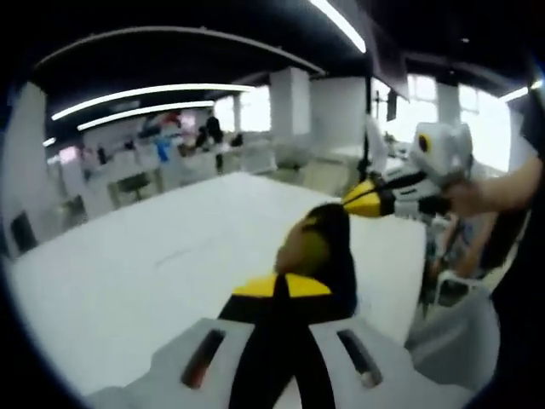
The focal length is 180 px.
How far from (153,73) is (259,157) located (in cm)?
361.1

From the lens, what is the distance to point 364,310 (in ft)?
0.924

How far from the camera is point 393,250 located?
438mm

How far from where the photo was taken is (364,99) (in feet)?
12.344

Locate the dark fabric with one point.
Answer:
(328, 252)

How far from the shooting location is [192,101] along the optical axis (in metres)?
5.373

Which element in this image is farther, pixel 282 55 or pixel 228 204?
pixel 282 55

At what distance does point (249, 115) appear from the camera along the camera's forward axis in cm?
549.0

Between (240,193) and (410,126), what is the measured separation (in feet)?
14.707

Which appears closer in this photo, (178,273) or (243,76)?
(178,273)

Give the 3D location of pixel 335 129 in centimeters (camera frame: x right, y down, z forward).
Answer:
(153.1, -187.9, 454.5)

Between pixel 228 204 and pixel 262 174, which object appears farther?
pixel 262 174

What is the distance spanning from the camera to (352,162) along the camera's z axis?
2098 mm

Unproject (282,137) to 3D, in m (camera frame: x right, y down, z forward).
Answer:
(0.062, -1.541, 4.399)

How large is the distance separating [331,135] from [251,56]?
2.965 meters

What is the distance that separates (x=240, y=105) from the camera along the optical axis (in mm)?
5519

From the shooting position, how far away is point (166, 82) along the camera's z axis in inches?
135.48

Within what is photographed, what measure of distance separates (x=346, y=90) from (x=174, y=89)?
15.487ft
